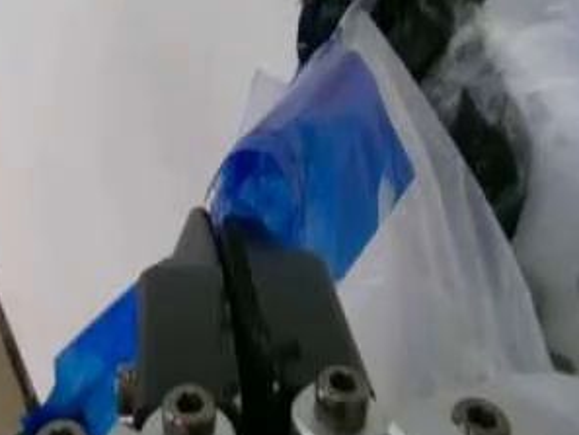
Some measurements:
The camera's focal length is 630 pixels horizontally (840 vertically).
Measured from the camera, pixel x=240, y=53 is 0.492 m away.
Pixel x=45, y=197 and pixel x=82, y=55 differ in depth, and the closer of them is pixel x=82, y=55.
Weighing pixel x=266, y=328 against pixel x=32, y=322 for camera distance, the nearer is pixel x=266, y=328.
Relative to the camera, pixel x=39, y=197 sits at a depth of 0.743 m.
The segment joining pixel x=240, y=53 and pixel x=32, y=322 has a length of 0.532 m.
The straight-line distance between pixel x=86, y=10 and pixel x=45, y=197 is 0.222 m.
